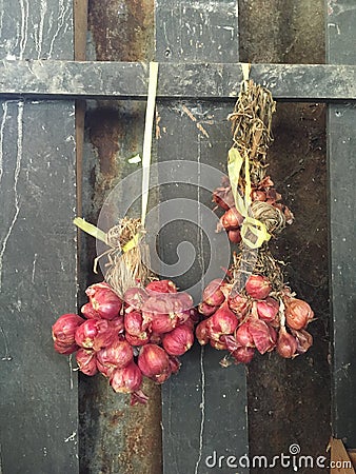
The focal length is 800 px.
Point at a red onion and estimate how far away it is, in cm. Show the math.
Location: (95, 334)
Edge pixels: (76, 336), (116, 332)
Size in pixels = √((116 − 76)² + (336 − 332)²) = 40 px
Physical size ≈ 4.2 cm
Depth = focal length × physical size ÷ size in pixels = 800 × 4.2 ÷ 40 = 84.0 cm
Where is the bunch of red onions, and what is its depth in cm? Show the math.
Location: (130, 334)
Edge pixels: (54, 346), (196, 322)
Size in pixels = √((196 − 54)² + (346 − 322)²) = 144 px
Physical size ≈ 15.1 cm
Depth = focal length × physical size ÷ size in pixels = 800 × 15.1 ÷ 144 = 83.9 cm
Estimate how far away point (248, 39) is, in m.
1.042
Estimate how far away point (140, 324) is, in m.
0.829
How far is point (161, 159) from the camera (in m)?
0.950
